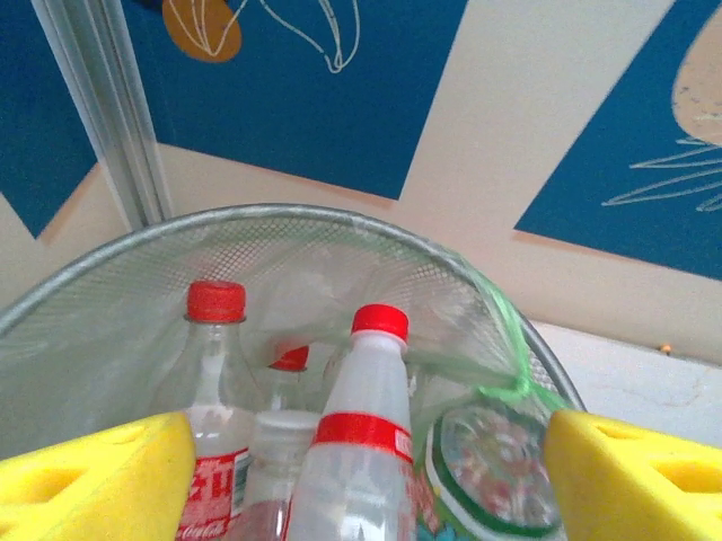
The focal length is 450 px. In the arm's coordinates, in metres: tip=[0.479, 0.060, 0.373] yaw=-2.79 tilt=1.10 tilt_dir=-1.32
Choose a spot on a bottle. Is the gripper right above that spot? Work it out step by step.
Bottle: pixel (354, 489)
Spot straight below the gripper: (321, 508)
Offset right in the image ~ 0.013 m
Offset up in the image ~ 0.007 m
Image right, in the arm's axes = (cos(yaw), sin(yaw)) = (cos(-2.79), sin(-2.79)) = (-0.939, -0.344)
Image up, in the arm's axes = (-sin(yaw), cos(yaw)) = (0.344, -0.939)
Move = offset right * image right + offset up * image up = 0.013 * (-0.939, -0.344) + 0.007 * (0.344, -0.939) = (-0.010, -0.011) m
New position = tip + move = (0.479, 0.060) + (-0.010, -0.011) = (0.469, 0.049) m
Length of the move = sqrt((-0.010)**2 + (-0.011)**2) = 0.015 m
Lined up (within 0.02 m)? 0.015 < 0.02, so yes
